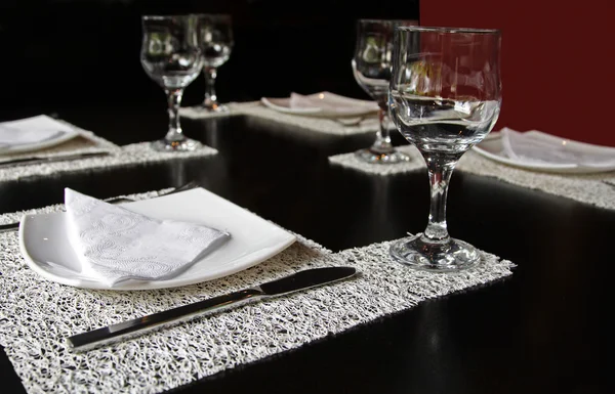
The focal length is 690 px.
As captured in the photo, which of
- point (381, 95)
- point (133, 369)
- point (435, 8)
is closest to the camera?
point (133, 369)

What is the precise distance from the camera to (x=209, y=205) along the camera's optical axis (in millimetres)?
780

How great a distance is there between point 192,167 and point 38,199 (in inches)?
10.1

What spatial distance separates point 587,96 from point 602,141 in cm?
12

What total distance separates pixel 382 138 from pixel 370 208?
0.31 metres

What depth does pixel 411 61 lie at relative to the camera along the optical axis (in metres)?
0.63

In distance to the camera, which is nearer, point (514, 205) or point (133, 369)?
point (133, 369)

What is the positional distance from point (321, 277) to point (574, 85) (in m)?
1.40

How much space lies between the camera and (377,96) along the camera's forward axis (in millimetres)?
1126

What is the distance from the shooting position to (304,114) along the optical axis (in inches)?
57.9

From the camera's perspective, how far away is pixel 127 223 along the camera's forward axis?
68 centimetres

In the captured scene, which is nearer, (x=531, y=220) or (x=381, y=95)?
(x=531, y=220)

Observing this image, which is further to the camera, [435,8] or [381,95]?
[435,8]

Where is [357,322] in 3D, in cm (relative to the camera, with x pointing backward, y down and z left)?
(-55, 10, -4)

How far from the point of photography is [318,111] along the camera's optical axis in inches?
56.9

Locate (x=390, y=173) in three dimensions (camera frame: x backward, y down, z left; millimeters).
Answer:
(-1044, -36, -126)

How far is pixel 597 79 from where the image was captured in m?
1.73

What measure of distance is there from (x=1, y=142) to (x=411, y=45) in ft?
2.45

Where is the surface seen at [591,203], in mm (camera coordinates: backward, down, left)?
(-902, 8, -374)

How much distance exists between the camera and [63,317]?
539mm

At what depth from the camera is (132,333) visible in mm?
510

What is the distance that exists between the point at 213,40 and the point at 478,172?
851mm

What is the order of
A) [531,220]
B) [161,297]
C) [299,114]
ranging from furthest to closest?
[299,114], [531,220], [161,297]
